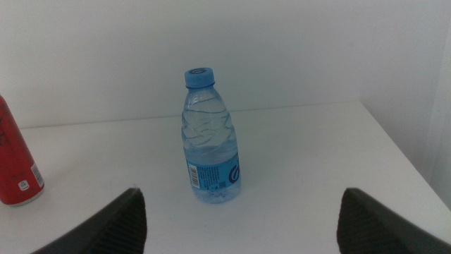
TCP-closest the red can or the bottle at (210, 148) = bottle
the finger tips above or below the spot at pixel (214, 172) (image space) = below
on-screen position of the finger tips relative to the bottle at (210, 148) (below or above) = below
